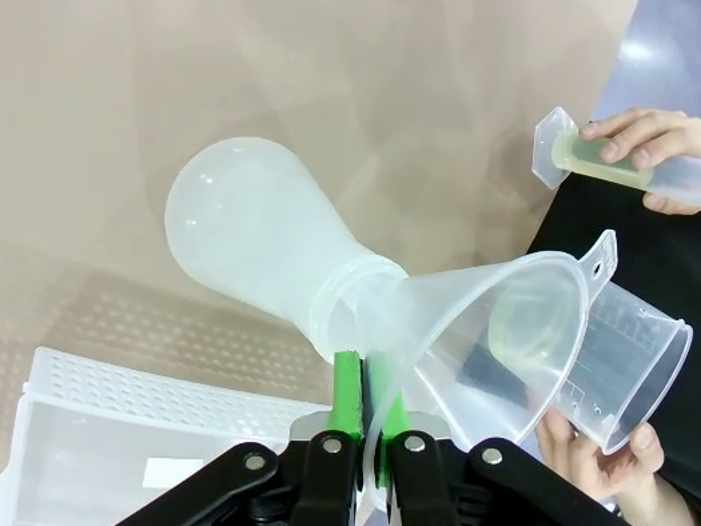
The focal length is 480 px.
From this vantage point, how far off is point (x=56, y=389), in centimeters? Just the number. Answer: 24.1
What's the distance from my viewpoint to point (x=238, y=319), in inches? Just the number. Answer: 13.9
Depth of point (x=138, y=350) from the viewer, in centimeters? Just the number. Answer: 31.7
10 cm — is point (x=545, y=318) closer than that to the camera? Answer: No
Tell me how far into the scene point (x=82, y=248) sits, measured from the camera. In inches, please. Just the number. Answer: 10.8
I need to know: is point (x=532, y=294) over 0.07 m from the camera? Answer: Yes
